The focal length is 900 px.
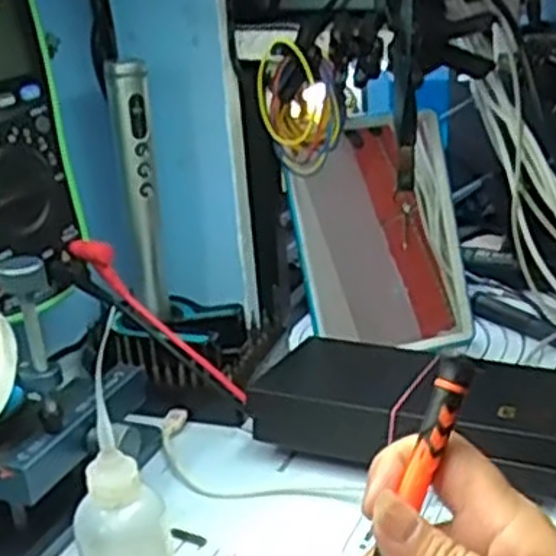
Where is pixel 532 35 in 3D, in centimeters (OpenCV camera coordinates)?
(21.3, -20.2, 76.0)

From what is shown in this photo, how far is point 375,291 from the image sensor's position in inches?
32.77

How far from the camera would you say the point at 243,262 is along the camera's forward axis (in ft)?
2.064

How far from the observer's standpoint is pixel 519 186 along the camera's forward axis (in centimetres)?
60.3

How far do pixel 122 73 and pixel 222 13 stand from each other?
0.244 ft

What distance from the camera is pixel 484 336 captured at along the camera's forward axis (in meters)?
0.644

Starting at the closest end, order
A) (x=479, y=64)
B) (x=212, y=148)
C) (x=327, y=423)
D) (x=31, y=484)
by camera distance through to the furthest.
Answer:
(x=31, y=484), (x=327, y=423), (x=479, y=64), (x=212, y=148)

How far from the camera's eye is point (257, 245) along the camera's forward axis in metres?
0.628

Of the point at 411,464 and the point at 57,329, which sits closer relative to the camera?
the point at 411,464

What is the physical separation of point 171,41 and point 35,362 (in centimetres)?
25.8

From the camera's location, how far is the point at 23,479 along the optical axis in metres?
0.406

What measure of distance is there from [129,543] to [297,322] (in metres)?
0.319

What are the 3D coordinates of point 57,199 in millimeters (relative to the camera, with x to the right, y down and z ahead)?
(-119, -41, 513)

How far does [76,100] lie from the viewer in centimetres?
61.5

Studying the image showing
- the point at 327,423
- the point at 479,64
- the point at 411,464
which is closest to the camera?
the point at 411,464

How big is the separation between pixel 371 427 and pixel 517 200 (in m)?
0.215

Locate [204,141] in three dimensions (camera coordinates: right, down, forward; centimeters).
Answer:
(-4.6, -8.7, 60.5)

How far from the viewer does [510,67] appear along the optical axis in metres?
0.557

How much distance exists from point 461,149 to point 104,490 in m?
0.562

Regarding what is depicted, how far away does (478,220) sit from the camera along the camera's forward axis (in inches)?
31.80

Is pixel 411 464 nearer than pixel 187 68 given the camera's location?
Yes

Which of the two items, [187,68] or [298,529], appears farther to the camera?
[187,68]

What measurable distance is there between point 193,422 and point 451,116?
0.395 m
